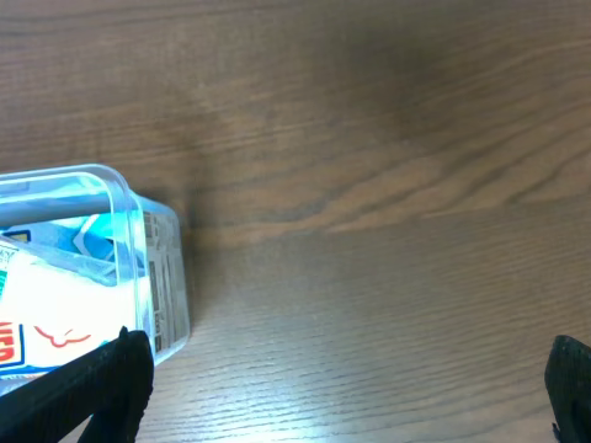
end effector approach offset of the container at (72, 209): 17.8 cm
left or right from the gripper to the container: Left
